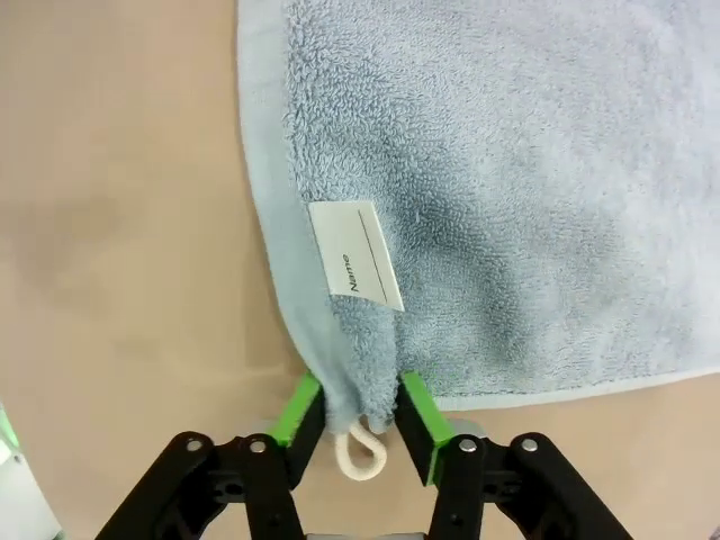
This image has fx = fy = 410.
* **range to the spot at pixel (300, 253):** 5 in
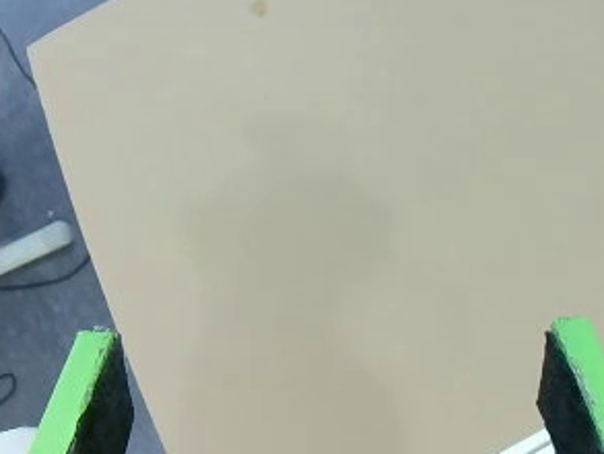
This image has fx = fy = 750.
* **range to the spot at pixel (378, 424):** 25 in
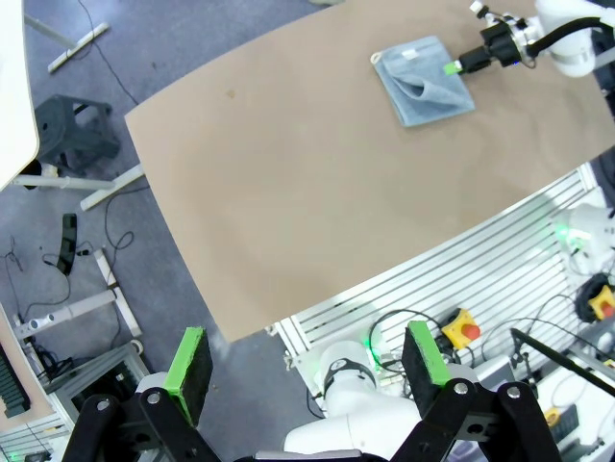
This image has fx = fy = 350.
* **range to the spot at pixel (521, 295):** 33 in
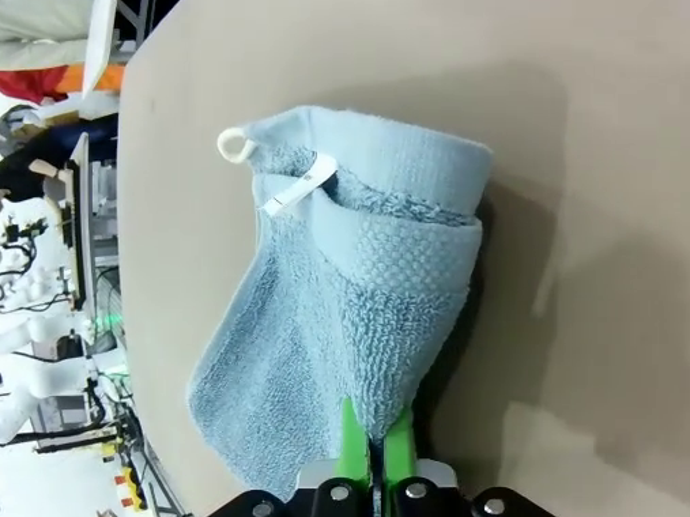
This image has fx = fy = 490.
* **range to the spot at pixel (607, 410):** 5 in
